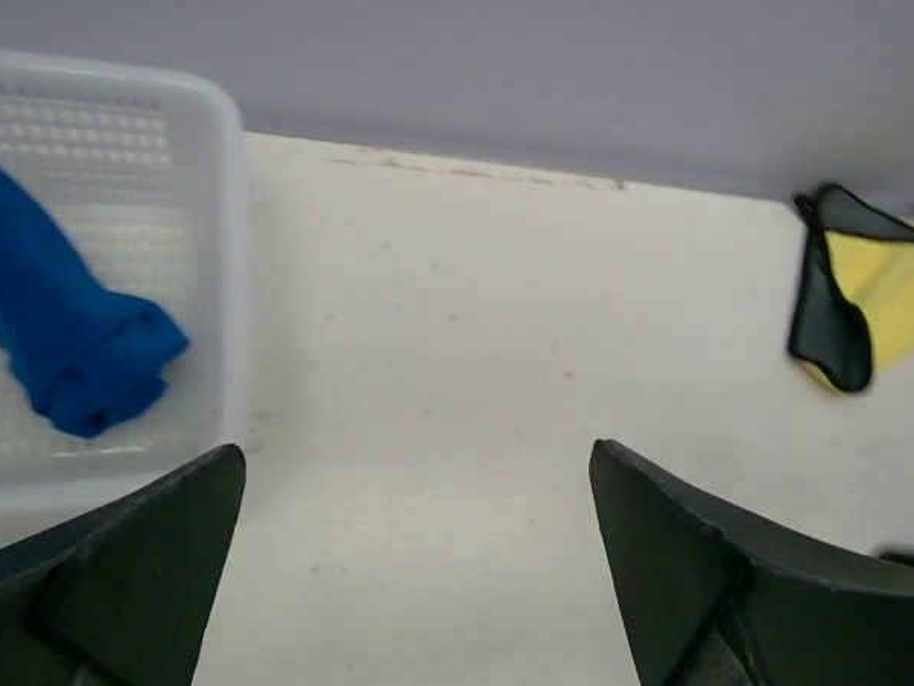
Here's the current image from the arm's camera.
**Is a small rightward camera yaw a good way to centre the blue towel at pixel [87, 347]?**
No.

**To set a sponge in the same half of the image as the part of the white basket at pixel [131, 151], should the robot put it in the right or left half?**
Left.

